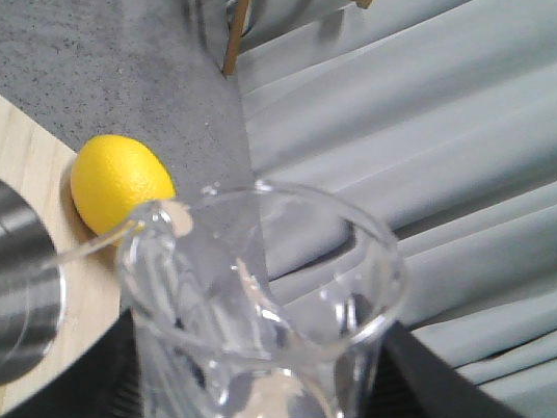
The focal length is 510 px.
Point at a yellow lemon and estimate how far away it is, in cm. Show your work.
Position in the image: (116, 174)
Opposite edges: (73, 198), (155, 155)
Span in pixels = √((155 - 73)² + (198 - 155)²) = 93 px
Real span ≈ 6.2 cm
Depth = focal length × real span / span in pixels = 510 × 6.2 / 93 = 34.0 cm
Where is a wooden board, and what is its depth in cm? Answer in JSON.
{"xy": [16, 149], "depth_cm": 33.2}
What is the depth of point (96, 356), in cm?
8.7
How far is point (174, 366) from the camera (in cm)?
5.8
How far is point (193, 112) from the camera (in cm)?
68.6
